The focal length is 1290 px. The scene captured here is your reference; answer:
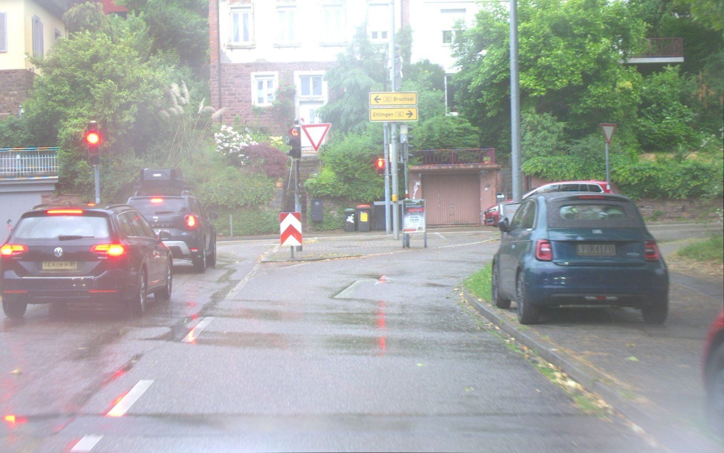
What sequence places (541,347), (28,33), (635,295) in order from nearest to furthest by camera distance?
1. (541,347)
2. (635,295)
3. (28,33)

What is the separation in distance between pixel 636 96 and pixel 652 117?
181cm

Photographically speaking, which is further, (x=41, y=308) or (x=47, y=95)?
(x=47, y=95)

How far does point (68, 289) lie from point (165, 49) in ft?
166

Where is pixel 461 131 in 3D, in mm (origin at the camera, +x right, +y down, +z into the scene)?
(4212, -3712, 53229)

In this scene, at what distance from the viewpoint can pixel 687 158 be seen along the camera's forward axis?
51574mm

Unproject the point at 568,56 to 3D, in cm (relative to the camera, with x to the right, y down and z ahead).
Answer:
(838, -661, 5184)

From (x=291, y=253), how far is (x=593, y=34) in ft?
88.2

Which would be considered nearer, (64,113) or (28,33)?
(64,113)

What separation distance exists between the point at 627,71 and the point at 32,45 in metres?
26.8

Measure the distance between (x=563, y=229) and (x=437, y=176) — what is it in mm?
36860

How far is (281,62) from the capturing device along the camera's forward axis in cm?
5928

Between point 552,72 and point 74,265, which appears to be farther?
point 552,72

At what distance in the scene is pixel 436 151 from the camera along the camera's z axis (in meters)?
53.7

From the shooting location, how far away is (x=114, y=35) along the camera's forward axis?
5957cm

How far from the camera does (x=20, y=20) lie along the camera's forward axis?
5918 cm

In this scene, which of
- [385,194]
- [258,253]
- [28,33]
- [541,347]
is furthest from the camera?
[28,33]

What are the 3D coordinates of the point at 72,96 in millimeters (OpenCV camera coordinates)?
(-11462, -4990, 51557)

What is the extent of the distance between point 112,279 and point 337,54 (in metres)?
44.4

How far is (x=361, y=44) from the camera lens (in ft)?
186

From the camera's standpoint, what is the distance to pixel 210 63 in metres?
69.2

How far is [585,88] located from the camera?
53.1m

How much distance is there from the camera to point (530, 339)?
1400 cm
